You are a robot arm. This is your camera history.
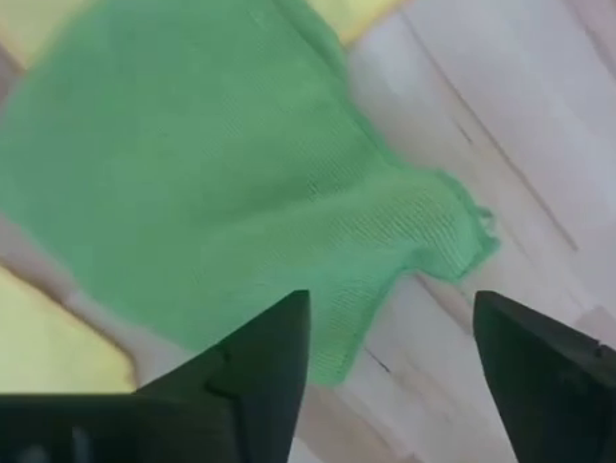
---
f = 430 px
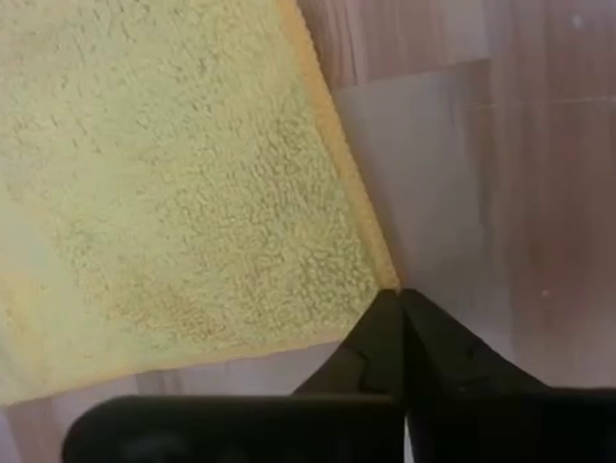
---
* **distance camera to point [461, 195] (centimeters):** 9.7
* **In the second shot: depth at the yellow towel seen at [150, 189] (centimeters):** 13.7
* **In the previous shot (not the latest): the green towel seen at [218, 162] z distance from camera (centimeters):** 21.1
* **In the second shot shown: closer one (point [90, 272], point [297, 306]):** point [297, 306]
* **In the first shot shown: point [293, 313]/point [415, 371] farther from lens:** point [415, 371]
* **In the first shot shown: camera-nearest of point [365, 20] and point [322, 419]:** point [365, 20]
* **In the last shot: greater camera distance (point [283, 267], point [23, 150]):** point [23, 150]
